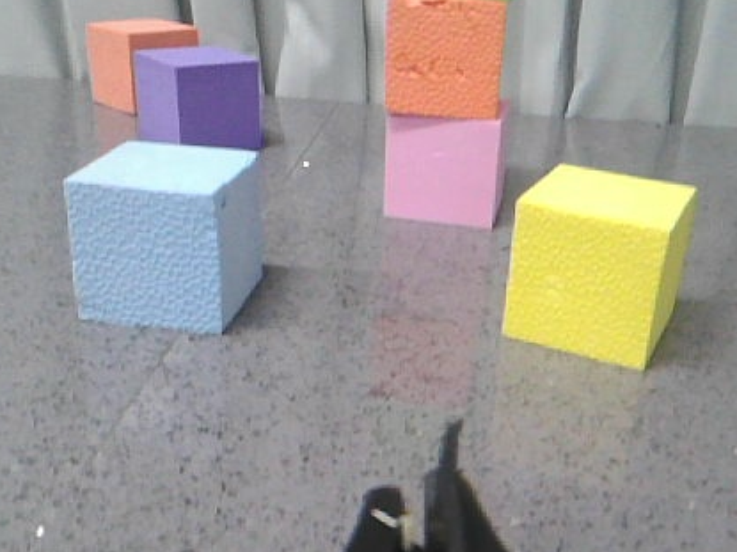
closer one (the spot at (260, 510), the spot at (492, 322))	the spot at (260, 510)
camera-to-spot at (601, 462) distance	28.3 cm
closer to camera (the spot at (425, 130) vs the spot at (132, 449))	the spot at (132, 449)
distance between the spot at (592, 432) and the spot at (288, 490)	10.8 cm
